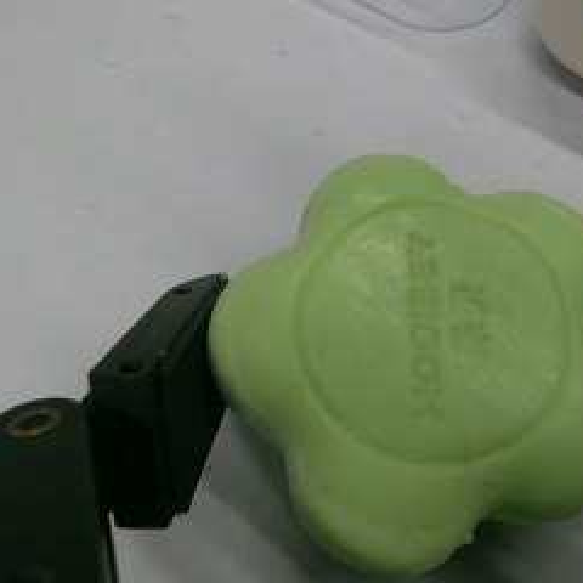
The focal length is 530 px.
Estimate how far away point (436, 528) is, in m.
0.063
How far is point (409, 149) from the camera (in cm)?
13.2
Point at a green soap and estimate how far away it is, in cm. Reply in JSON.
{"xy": [411, 363], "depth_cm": 6.6}
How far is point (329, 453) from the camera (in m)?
0.065
